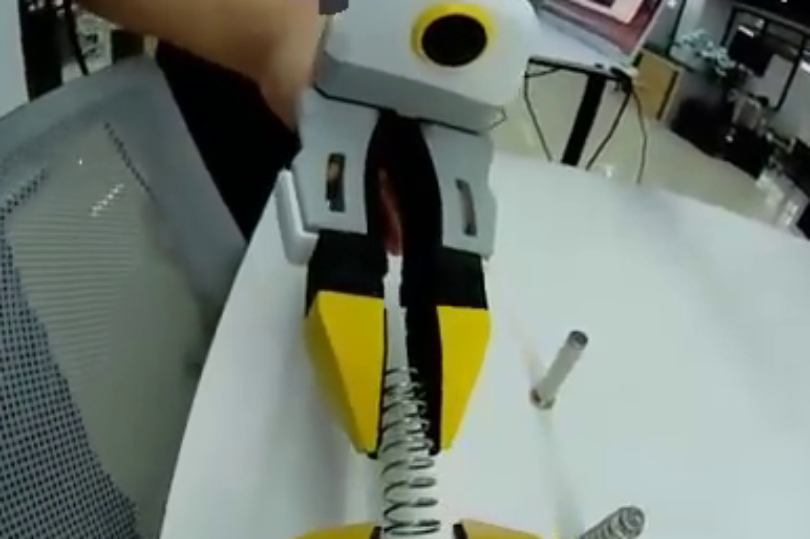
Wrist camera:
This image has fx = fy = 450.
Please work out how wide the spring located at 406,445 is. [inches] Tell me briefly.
From the image, the width of the spring located at 406,445 is estimated at 0.6 in.
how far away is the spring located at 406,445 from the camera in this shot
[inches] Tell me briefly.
The distance between the lens and the spring located at 406,445 is 5.1 in.
